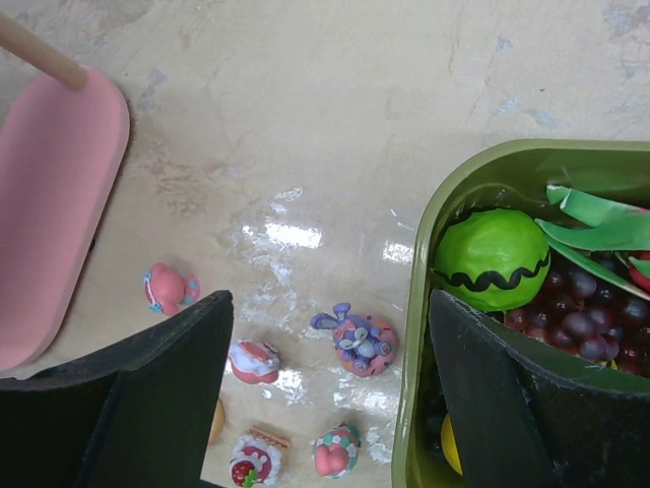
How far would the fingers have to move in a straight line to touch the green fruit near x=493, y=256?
About 16 centimetres.
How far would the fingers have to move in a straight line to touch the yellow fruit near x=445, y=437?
About 21 centimetres.
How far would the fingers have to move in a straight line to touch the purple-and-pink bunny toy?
About 25 centimetres.
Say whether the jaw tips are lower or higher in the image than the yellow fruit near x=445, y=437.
Higher.
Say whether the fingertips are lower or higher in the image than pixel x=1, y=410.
Higher.
